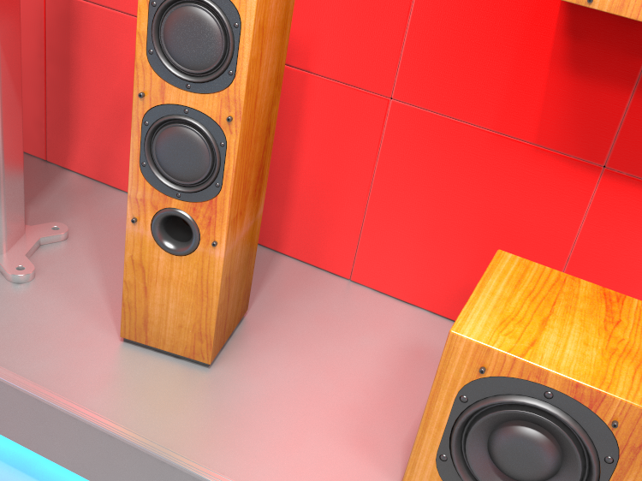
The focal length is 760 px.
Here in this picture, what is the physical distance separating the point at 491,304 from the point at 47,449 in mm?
898

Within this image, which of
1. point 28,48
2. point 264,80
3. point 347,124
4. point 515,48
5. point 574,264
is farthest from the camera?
point 28,48

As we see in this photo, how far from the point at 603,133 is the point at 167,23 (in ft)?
2.99

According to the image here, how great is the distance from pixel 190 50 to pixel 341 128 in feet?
2.03

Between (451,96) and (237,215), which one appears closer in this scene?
(237,215)

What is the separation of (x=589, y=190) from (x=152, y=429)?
1.04m

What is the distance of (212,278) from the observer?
148cm

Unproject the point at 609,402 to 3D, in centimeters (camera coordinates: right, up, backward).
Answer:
(44, -25, -114)

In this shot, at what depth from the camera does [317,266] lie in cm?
202

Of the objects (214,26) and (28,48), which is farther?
(28,48)

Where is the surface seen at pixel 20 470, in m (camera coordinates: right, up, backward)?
(-0.62, -0.48, -1.59)

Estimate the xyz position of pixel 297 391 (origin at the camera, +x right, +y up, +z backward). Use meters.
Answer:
(-0.05, -0.31, -1.57)

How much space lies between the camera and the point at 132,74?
2.05 m

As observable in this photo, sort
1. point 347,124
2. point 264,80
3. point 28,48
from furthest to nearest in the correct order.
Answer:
point 28,48 > point 347,124 > point 264,80

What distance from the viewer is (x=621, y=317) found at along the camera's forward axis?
1.34 metres

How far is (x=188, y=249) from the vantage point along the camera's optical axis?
1463 millimetres

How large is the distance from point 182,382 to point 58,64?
1.07 metres

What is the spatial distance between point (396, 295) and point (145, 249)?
72cm

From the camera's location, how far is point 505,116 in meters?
1.66

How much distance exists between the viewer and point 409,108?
5.74ft

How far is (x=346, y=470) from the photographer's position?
1.40 meters

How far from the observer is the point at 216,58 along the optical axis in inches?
50.7

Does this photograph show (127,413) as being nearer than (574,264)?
Yes
